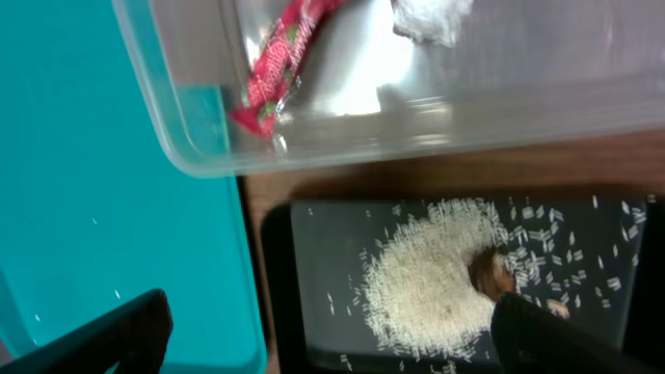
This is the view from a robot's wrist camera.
Which way is the tissue at [426, 20] from the gripper, left or right?
=> right
Fingertips to the wrapper at [282, 62]: how far, in cm?
=> roughly 14.5cm
Determine the axial distance between the fingertips and the tissue at [426, 20]. (in cm)
=> roughly 13.5cm
